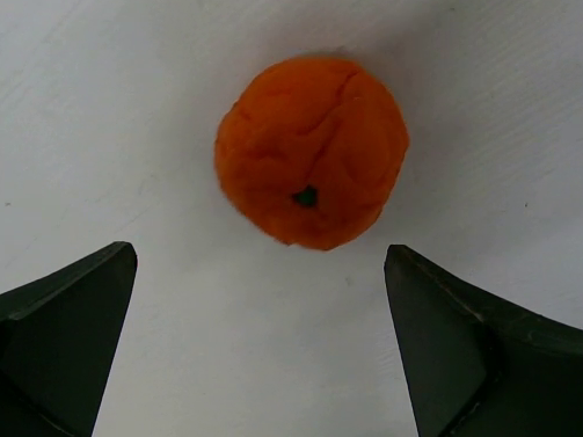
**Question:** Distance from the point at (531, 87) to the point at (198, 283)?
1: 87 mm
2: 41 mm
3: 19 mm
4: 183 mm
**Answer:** 4

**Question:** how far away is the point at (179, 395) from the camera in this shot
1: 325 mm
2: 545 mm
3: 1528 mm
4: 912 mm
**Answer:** 1

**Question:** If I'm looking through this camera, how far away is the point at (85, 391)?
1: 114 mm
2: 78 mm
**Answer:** 1

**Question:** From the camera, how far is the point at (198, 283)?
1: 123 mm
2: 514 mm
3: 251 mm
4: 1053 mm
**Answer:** 3

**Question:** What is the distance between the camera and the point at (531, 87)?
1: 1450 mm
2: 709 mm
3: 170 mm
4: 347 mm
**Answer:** 3

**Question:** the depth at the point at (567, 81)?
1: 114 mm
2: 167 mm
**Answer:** 2

